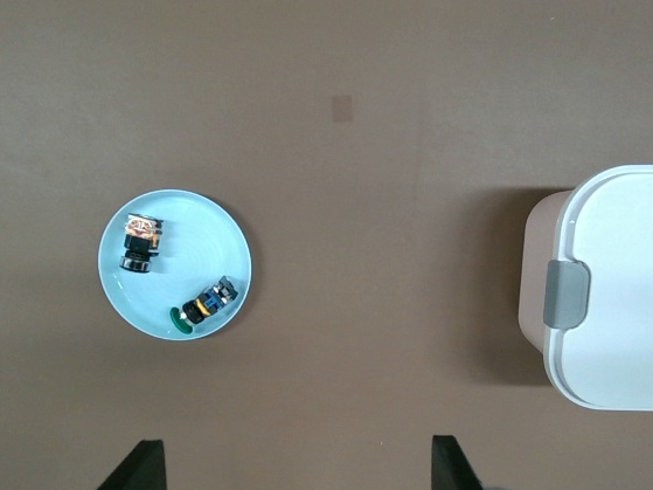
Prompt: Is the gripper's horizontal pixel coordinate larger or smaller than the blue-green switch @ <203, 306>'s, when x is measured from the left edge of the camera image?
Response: larger

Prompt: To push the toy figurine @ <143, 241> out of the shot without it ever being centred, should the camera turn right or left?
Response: right

